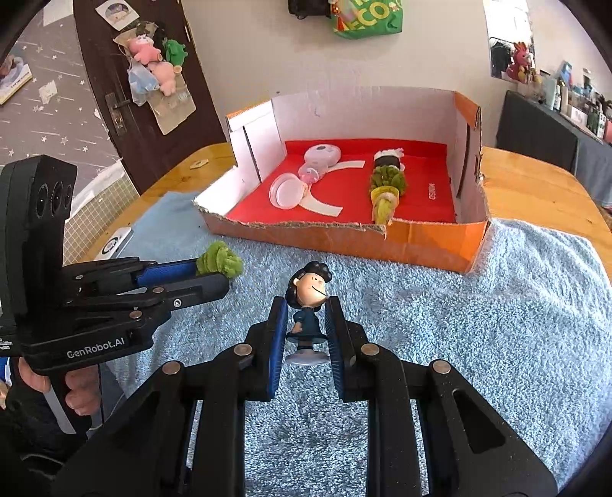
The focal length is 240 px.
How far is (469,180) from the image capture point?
185 millimetres

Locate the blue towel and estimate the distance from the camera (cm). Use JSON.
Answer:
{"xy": [497, 306], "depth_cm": 12.6}

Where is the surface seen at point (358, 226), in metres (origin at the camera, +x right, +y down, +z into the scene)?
(0.035, -0.011, 0.148)

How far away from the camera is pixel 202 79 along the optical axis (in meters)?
1.246

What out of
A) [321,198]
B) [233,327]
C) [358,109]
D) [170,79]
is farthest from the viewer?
[170,79]

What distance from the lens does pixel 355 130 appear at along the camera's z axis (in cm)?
31.4

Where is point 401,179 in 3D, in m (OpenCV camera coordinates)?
(0.105, -0.070, 0.233)

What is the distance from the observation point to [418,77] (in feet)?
2.864

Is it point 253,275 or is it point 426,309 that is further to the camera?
point 253,275

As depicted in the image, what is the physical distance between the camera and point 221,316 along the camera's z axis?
0.605 ft

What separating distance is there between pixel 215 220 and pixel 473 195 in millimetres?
253

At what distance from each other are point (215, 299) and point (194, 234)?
0.553 feet

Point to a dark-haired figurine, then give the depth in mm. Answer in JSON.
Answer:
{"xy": [308, 306], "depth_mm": 115}

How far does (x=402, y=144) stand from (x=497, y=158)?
0.633ft

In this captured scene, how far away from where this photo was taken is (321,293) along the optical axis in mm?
117

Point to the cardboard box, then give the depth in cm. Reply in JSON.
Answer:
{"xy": [344, 239], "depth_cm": 17.4}

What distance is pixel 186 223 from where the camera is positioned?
1.008 feet

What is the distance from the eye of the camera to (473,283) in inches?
5.90

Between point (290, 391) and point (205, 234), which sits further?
point (205, 234)

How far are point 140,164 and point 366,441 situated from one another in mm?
1429
